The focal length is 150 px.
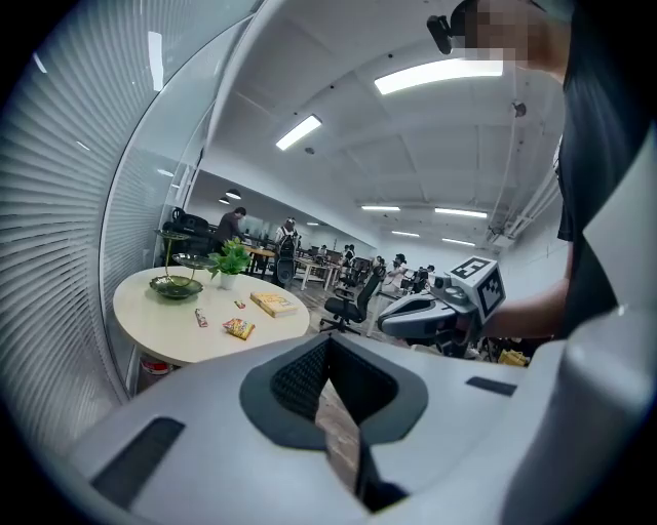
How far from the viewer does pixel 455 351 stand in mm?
176

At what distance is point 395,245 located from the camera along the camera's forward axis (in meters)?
5.571

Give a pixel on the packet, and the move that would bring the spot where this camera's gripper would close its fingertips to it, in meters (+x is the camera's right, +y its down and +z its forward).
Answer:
(238, 329), offset (-0.322, 0.191, 0.358)

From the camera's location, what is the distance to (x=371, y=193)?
4.903 metres

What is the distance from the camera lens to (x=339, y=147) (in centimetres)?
324.7

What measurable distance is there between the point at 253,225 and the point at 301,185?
205.7 centimetres

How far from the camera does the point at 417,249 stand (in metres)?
5.271

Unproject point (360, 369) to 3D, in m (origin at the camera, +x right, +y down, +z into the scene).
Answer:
(0.016, 0.056, 0.068)

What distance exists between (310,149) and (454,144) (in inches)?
108.78

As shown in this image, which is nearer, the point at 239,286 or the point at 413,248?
the point at 239,286

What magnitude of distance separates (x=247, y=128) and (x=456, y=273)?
4.460m

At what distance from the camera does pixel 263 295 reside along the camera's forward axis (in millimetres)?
822

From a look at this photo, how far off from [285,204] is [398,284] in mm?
3548

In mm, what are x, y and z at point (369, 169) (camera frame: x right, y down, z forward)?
(1090, -2456, 3793)

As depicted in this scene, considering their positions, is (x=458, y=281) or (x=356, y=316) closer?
(x=458, y=281)

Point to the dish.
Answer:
[175,287]

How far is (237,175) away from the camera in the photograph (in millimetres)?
3096

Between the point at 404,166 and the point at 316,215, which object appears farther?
the point at 316,215

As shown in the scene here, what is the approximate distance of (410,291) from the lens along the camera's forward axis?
2761 millimetres
